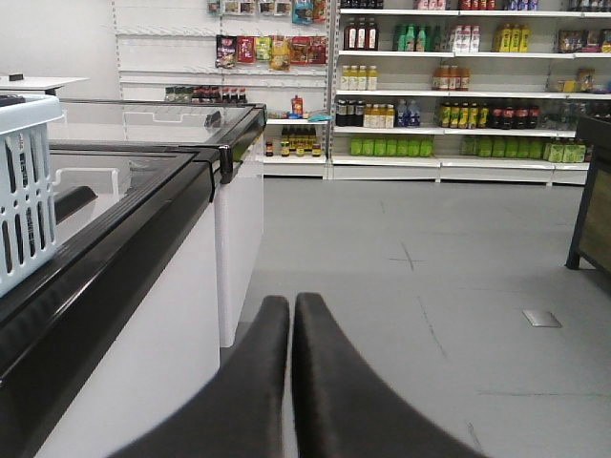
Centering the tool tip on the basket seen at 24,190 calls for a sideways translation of 8.6 in left.
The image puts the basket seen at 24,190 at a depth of 15.5 in.
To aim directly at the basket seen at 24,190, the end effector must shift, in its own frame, down.
